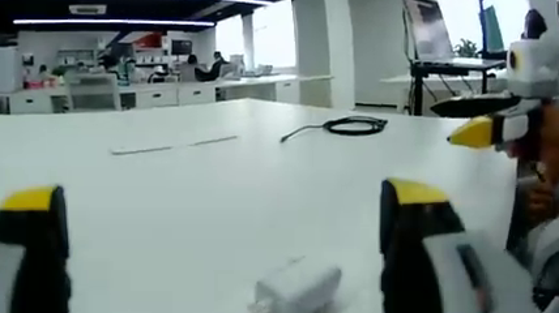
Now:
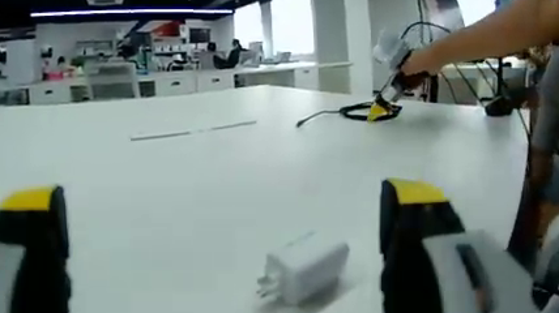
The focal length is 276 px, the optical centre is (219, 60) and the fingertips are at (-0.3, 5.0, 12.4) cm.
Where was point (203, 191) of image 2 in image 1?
[186, 211]
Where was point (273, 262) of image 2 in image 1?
[263, 289]
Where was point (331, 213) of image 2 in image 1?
[320, 233]
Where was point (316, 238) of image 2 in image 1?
[307, 263]
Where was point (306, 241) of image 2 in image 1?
[296, 266]
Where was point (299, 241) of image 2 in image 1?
[290, 267]
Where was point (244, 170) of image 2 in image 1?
[229, 188]
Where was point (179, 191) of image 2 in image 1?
[162, 211]
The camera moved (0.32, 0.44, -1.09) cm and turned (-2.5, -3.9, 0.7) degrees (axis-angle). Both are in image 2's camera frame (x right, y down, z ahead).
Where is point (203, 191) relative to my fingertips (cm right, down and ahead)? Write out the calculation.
Match in image 1: (186, 211)
Lens distortion: too large to triangulate
Depth by eye ≈ 30.2 cm
Right of the camera ≈ -1.9 cm
Down from the camera ≈ 15.7 cm
From the fingertips = (right, down, depth) - fingertips = (-1.9, 15.7, 30.2) - (-0.3, 5.0, 12.4) = (-1.6, 10.7, 17.8) cm
Would the fingertips close on that exact spot? no
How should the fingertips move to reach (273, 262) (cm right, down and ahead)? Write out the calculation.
Match in image 1: (263, 289)
Lens distortion: too large to triangulate
Depth by eye ≈ 13.1 cm
Right of the camera ≈ 3.3 cm
Down from the camera ≈ 12.3 cm
From the fingertips = (right, down, depth) - fingertips = (3.3, 12.3, 13.1) - (-0.3, 5.0, 12.4) = (3.6, 7.3, 0.7) cm
Would the fingertips close on that exact spot? no
